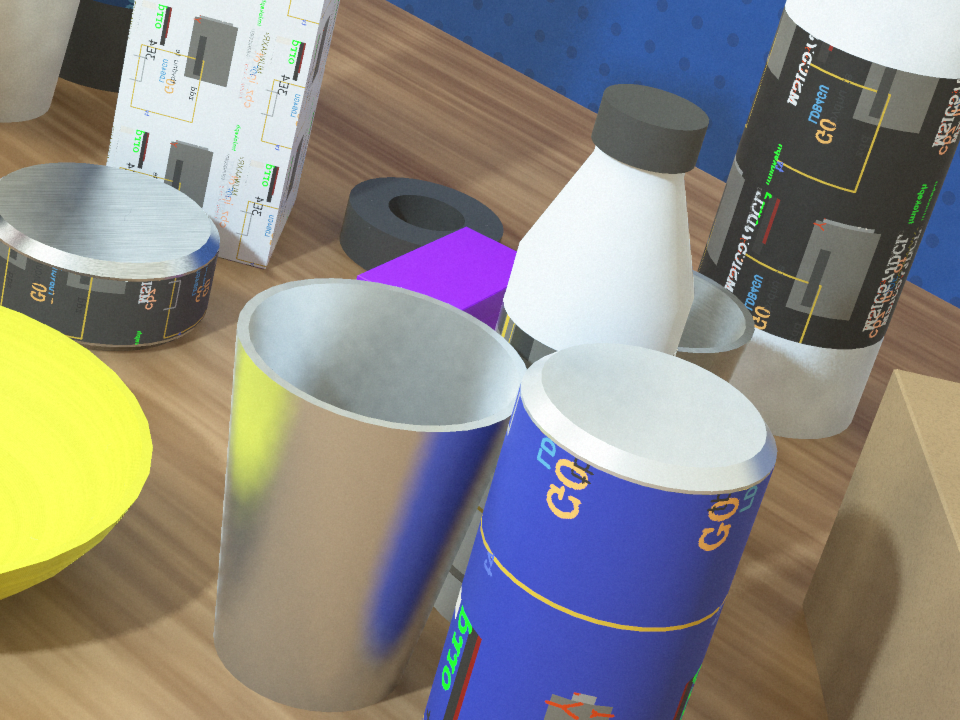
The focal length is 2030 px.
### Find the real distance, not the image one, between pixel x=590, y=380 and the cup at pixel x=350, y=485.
Roughly 6.7 cm in a straight line.

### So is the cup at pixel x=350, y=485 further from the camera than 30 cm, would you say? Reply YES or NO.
YES.

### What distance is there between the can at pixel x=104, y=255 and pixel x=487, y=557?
I get 23.7 cm.

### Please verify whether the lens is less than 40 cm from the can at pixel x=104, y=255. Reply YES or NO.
NO.

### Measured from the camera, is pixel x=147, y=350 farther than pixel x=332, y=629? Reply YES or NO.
YES.

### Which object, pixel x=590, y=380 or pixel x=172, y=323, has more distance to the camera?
Pixel x=172, y=323 is more distant.

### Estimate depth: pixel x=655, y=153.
Roughly 54.7 cm from the viewpoint.

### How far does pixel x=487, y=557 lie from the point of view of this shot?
About 51.2 cm.

